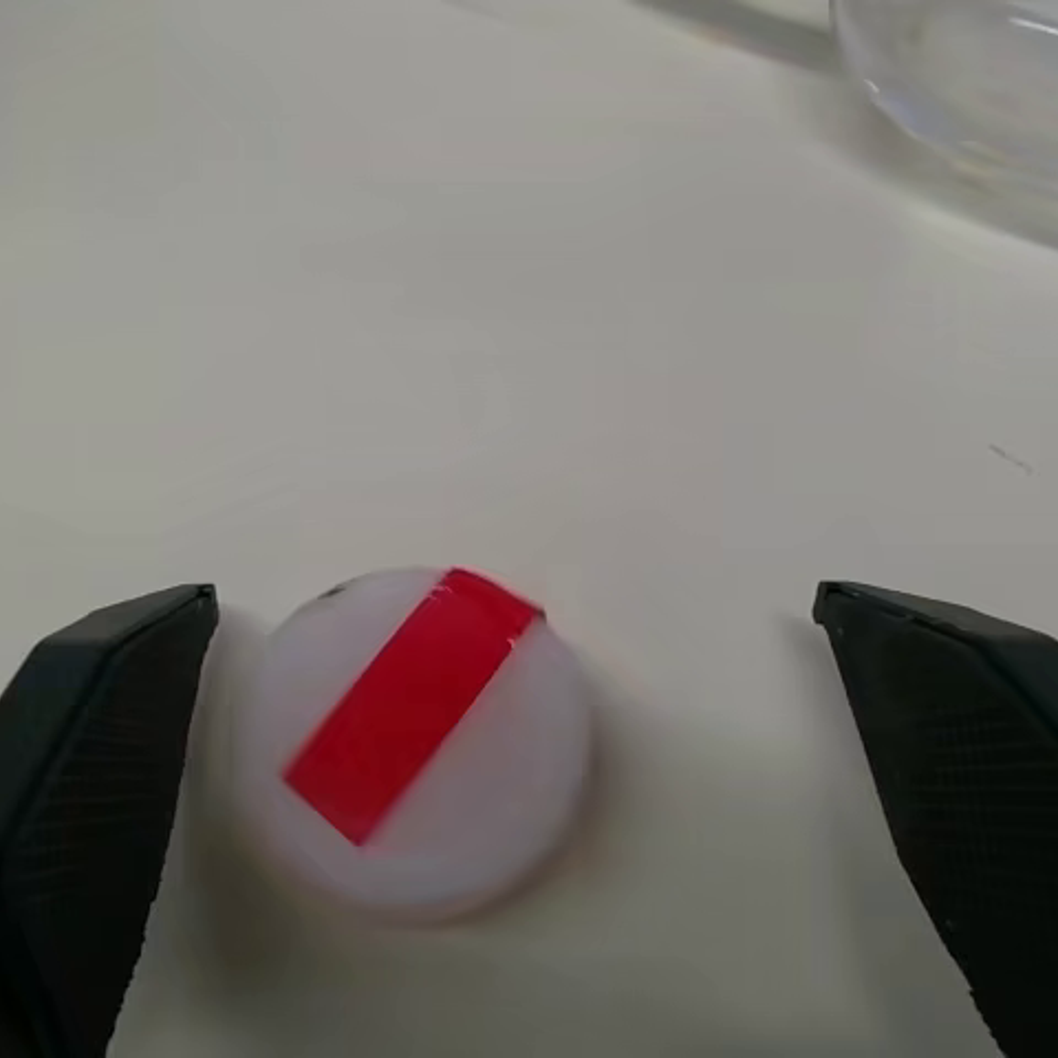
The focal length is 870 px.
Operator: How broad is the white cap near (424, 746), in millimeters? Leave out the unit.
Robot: 35
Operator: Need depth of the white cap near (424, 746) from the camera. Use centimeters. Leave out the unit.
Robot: 8.3
